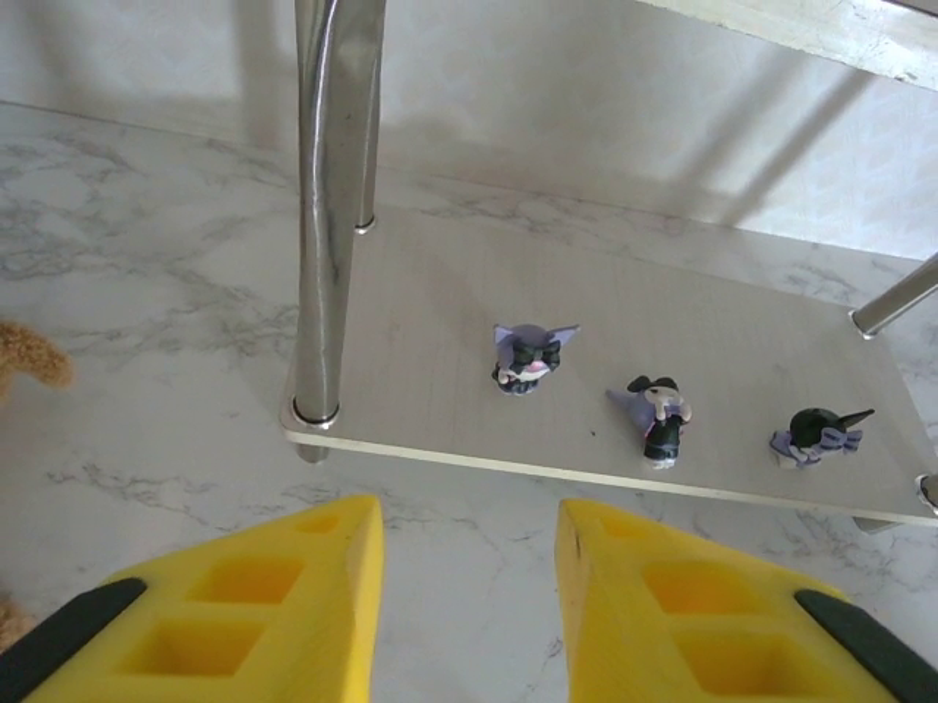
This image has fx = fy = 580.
what in-plane offset gets the end effector aligned with the silver shelf leg at x=340, y=32 in the wrist cam view
Answer in centimeters.
3.5 centimeters to the left; 7.1 centimeters up
How far in the gripper's pointing direction does the silver shelf leg at x=340, y=32 lie beyond the fingertips? Answer in centimeters.
~9.9 centimeters
Which is in closer range of the fingertips, the brown teddy bear at x=27, y=352 or the purple-and-white figurine at x=660, y=410?
the purple-and-white figurine
